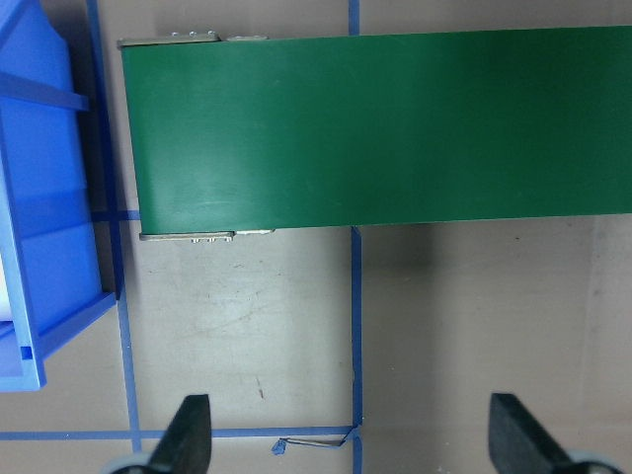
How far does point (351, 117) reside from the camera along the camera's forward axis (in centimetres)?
37.0

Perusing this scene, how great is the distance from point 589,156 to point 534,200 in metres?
0.06

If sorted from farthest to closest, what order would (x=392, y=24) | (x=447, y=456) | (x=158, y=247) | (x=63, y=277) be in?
(x=447, y=456)
(x=158, y=247)
(x=392, y=24)
(x=63, y=277)

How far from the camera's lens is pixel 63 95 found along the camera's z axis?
384 mm

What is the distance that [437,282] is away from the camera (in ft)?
1.52

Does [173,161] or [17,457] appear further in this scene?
[17,457]

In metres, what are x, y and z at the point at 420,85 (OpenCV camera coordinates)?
(0.081, -0.122, 0.365)

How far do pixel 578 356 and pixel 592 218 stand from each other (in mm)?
146

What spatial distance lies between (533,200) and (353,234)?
165mm

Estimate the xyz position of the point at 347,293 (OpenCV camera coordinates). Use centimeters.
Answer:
(2.9, 5.6, 46.6)

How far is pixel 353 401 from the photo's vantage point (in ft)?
1.60

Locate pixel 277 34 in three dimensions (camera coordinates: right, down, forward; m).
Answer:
(-0.037, -0.189, 0.422)

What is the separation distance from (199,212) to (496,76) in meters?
0.26

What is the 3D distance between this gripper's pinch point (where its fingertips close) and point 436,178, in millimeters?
256

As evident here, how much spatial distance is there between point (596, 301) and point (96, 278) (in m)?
0.51

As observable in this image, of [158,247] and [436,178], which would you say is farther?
[158,247]

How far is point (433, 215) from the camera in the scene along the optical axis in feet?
1.25

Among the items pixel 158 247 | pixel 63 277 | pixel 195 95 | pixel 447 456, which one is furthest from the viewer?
pixel 447 456

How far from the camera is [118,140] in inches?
17.26

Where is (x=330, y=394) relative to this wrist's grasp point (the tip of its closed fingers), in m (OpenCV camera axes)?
(0.000, 0.107, 0.325)

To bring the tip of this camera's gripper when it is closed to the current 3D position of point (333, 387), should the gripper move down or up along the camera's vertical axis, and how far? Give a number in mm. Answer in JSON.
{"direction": "down", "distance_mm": 100}

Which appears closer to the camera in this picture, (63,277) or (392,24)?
(63,277)

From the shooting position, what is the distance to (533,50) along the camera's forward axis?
36.1 cm

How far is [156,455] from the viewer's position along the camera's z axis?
0.365ft

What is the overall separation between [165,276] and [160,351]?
0.266ft

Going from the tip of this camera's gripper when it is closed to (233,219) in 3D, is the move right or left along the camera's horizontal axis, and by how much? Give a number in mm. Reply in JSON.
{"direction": "left", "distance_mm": 84}

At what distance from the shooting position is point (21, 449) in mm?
497
